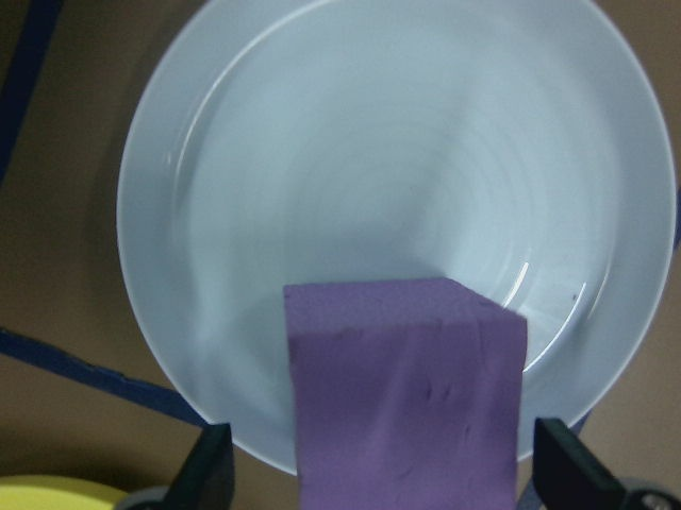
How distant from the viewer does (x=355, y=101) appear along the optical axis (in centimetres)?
17.7

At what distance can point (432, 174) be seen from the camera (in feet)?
0.602

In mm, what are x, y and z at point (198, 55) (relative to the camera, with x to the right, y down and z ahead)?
(-50, -67, 167)

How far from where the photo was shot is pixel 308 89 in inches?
6.88

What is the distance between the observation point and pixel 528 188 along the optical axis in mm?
187

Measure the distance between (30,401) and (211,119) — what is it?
128 millimetres

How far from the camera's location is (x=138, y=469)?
0.197 m

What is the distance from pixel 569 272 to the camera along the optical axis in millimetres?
194

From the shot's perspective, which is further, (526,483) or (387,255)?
(526,483)

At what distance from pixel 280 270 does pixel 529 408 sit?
115 millimetres

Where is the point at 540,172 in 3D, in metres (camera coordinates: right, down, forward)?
(0.074, -0.031, 0.186)

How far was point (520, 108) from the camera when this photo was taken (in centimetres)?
18.1

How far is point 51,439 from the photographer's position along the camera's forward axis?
192mm

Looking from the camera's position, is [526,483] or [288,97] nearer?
[288,97]

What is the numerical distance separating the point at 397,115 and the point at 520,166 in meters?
0.051

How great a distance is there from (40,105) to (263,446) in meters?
0.148

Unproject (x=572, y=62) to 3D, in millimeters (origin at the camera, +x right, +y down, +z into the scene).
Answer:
(83, -70, 178)

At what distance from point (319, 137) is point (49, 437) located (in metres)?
0.157

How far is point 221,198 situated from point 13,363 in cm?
10.3

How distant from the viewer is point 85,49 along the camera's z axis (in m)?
0.171

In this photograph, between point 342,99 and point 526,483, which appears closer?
point 342,99
